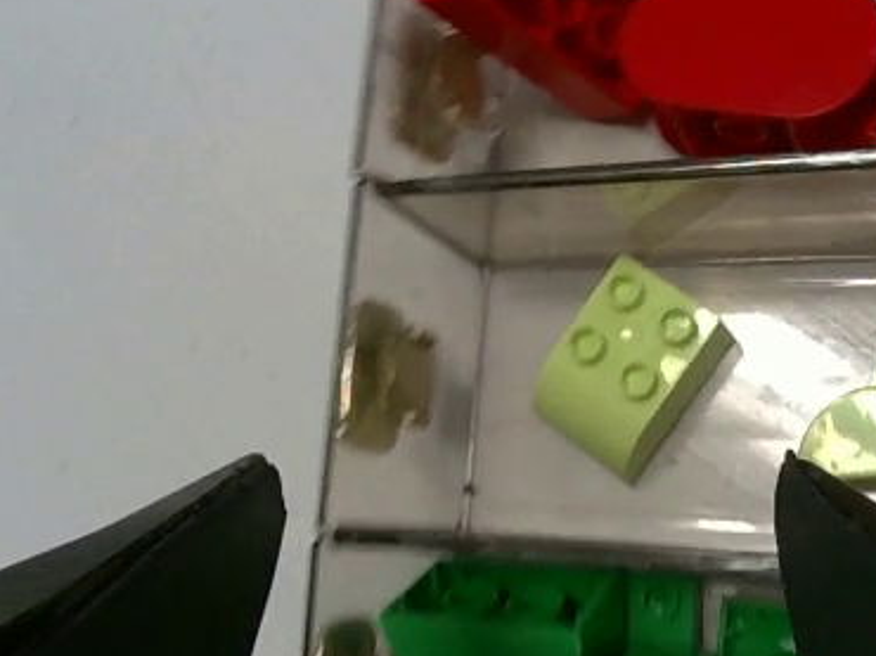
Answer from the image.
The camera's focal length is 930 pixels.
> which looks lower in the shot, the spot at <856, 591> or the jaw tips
the spot at <856, 591>
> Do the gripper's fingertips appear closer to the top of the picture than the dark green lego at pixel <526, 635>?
yes
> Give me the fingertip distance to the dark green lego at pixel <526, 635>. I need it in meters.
0.059
